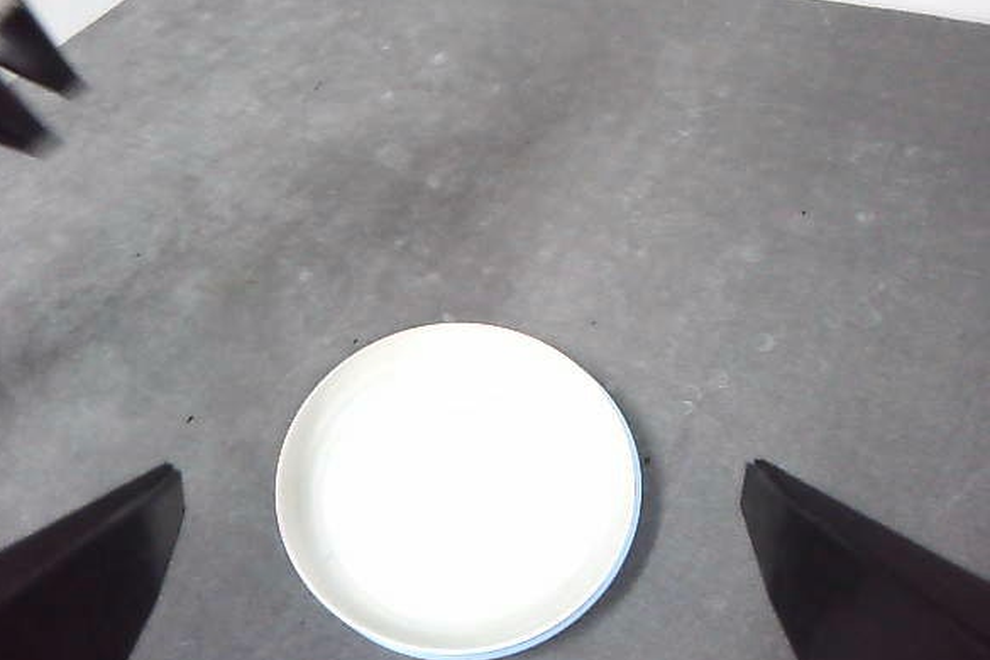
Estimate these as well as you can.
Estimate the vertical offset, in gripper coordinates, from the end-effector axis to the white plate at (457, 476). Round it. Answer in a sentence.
For the arm to point straight at the white plate at (457, 476), its up/down shift in gripper coordinates is 0.19 m down.
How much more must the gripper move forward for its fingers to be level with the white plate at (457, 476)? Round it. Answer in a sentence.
The white plate at (457, 476) lies ahead of the gripper tips, along the gripper axis, by 0.28 m.
